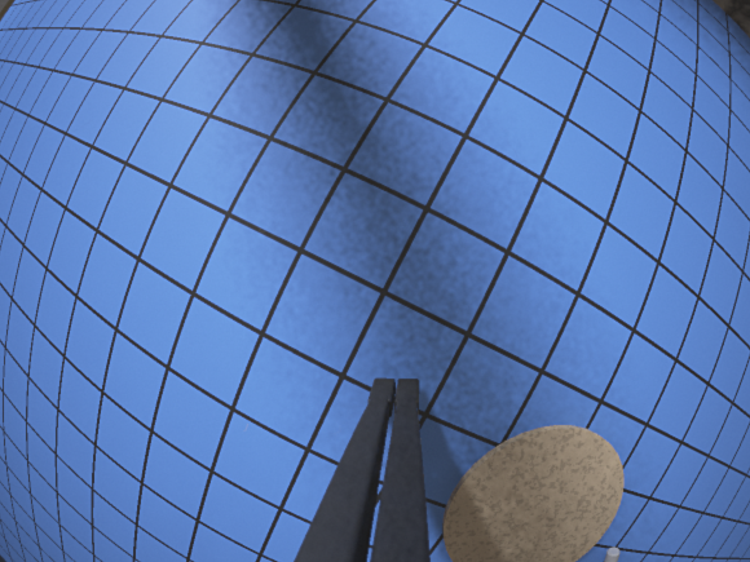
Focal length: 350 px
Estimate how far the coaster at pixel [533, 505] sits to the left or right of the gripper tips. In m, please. right: 0.061 m
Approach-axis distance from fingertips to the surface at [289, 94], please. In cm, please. 2.2 cm
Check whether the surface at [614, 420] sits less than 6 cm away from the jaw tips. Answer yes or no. no
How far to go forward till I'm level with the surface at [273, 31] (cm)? 2.9 cm
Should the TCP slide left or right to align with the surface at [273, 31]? left
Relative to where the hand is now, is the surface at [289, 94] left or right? left
